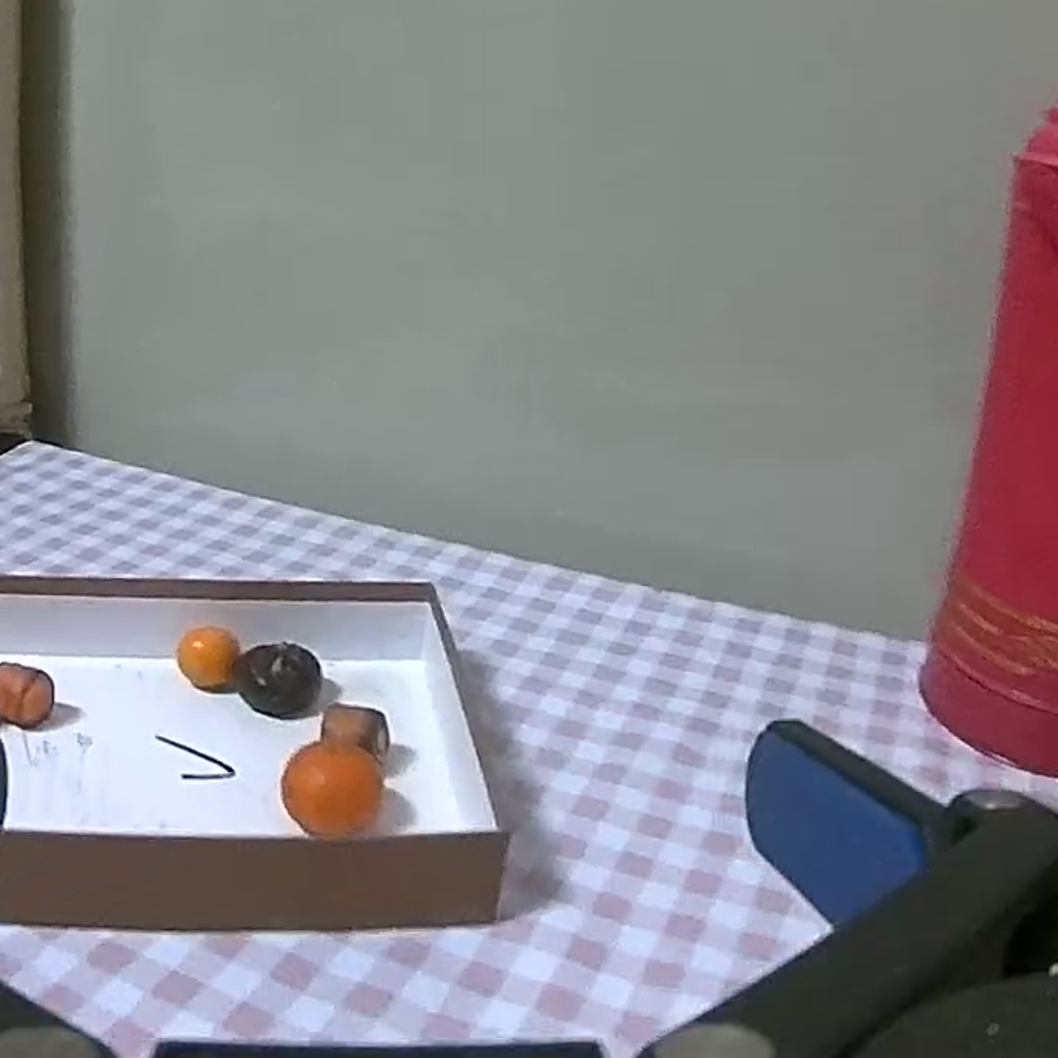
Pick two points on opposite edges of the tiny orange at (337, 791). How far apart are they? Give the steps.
Real span ≈ 4.0 cm
Endpoints: (282, 782), (381, 799)
Span in the image = √((381 − 282)² + (799 − 782)²) = 100 px
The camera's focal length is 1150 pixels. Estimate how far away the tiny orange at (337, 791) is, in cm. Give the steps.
Distance = focal length × real span / span in the image = 1150 × 4.0 / 100 = 46.0 cm
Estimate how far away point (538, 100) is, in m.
0.686
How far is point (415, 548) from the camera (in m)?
0.736
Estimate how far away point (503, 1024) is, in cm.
35.4
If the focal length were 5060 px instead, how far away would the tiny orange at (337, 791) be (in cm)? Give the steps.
Distance = focal length × real span / span in the image = 5060 × 4.0 / 100 = 202.4 cm
